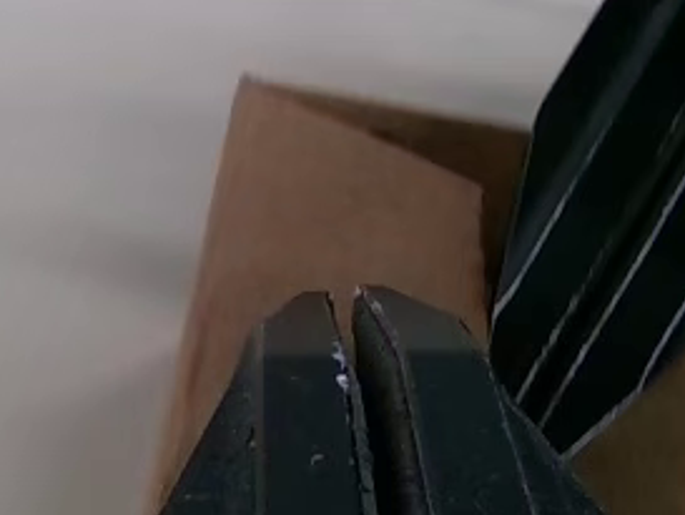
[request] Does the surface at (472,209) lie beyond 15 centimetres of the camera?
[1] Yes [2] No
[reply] [2]
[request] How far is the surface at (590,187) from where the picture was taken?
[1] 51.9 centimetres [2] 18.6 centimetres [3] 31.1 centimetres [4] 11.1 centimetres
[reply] [4]
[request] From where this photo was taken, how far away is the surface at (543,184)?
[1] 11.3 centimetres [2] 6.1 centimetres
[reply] [1]
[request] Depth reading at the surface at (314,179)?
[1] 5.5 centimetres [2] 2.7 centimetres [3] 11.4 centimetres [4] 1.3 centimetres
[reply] [3]
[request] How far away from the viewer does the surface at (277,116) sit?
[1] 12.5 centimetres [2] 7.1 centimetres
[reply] [1]
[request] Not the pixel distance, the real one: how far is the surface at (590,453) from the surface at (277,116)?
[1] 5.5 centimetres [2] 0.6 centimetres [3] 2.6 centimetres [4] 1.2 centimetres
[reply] [1]
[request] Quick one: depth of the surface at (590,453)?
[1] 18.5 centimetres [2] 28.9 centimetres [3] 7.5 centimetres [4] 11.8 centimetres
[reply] [4]
